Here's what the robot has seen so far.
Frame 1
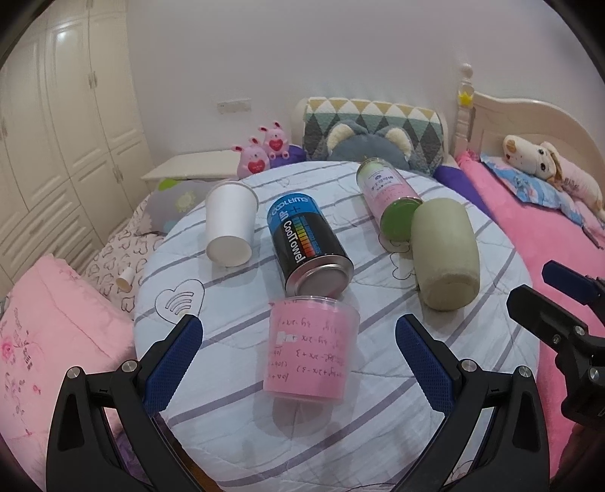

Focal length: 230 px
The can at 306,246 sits 19.7 centimeters from the camera.
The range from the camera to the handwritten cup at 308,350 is 13.1 centimeters.
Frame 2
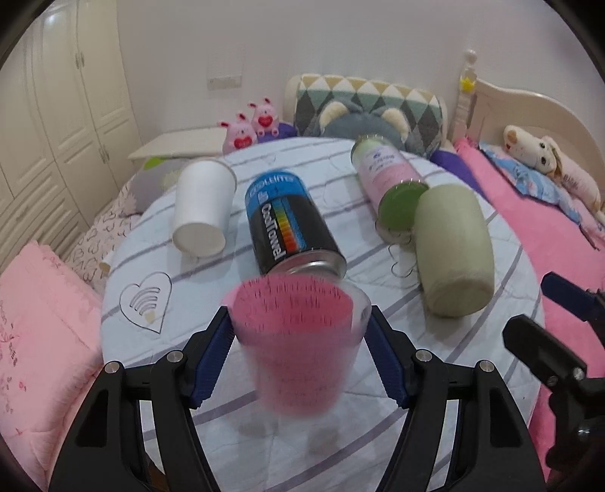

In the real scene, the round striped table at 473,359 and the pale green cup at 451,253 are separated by 9.3 centimeters, point to point.
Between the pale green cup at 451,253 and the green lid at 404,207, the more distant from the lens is the green lid.
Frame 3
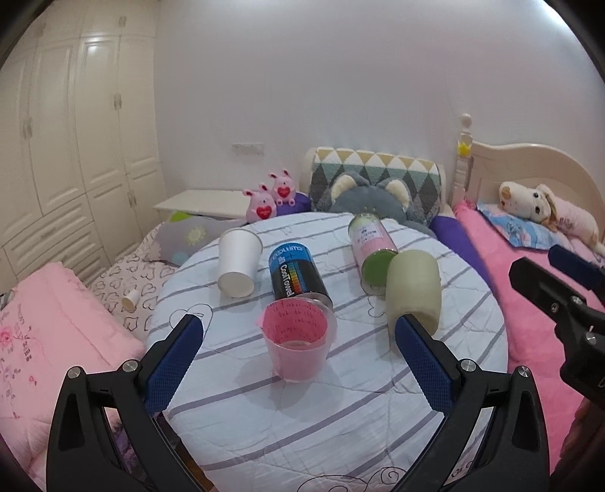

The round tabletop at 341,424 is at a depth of 16.4 centimeters.
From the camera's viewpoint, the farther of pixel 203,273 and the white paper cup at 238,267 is pixel 203,273.
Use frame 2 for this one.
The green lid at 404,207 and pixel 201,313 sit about 21.4 centimeters from each other.
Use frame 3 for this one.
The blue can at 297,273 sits 27.3 centimeters from the camera.
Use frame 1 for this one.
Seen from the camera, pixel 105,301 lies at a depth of 55.1 centimeters.
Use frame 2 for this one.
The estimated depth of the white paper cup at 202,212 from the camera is 19.2 centimeters.
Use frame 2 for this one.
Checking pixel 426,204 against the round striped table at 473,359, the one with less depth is the round striped table at 473,359.
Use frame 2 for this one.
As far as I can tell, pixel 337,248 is 16.0 centimeters from the camera.
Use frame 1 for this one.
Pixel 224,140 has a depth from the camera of 140.3 centimeters.
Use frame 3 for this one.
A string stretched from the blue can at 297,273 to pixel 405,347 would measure 18.7 centimeters.
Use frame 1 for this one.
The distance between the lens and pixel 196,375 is 16.5 centimeters.
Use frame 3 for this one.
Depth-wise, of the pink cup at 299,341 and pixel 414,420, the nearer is pixel 414,420.
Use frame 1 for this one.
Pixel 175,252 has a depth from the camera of 29.1 centimeters.
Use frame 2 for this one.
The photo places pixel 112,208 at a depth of 105.4 centimeters.
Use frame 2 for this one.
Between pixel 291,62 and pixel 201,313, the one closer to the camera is pixel 201,313.
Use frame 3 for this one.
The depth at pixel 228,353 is 23.6 centimeters.
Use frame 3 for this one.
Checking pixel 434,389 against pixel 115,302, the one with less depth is pixel 434,389.
